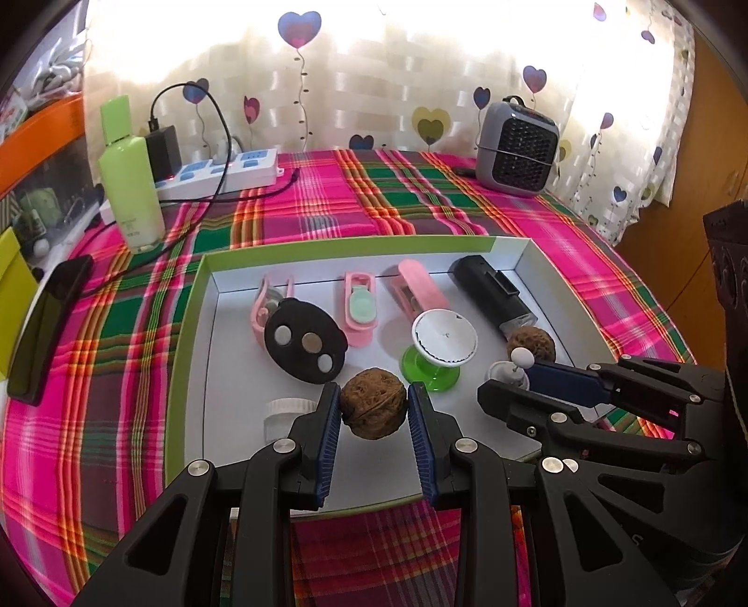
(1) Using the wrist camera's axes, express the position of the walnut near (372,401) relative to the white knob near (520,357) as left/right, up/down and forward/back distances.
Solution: Left 0.071m, down 0.012m, back 0.019m.
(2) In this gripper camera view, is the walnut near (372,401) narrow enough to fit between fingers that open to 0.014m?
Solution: No.
